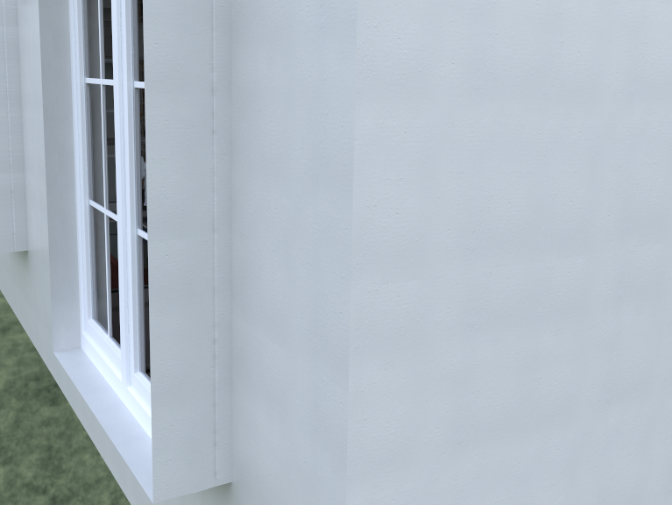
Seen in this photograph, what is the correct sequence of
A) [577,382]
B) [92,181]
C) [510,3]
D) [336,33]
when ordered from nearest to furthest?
[336,33] < [510,3] < [577,382] < [92,181]

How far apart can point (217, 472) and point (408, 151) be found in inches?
52.0

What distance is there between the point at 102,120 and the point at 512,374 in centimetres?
203

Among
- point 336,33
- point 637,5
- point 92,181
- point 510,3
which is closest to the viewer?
point 336,33

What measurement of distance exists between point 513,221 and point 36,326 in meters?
4.50

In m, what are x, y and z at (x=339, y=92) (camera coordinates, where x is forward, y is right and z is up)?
(1.78, 0.01, 0.37)

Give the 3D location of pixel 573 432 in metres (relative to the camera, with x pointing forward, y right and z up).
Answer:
(2.35, 0.71, -0.54)

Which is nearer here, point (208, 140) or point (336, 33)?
point (336, 33)

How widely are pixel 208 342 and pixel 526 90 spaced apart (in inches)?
48.1

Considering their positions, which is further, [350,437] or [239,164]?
[239,164]

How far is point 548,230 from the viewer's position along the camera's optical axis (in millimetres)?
2123

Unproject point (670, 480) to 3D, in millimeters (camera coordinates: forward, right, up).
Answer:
(2667, 1136, -773)

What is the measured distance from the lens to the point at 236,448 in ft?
8.33

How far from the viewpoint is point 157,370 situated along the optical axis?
2377mm

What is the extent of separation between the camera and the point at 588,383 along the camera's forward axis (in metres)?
2.34

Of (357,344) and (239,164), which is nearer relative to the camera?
(357,344)

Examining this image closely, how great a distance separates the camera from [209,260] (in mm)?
2389

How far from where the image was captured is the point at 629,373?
7.99 ft

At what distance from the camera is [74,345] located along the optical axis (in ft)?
12.3

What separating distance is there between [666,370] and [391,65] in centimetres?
147

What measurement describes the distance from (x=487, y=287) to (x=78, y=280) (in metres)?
2.31

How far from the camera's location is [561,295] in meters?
2.20

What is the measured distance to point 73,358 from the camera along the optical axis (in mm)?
3644
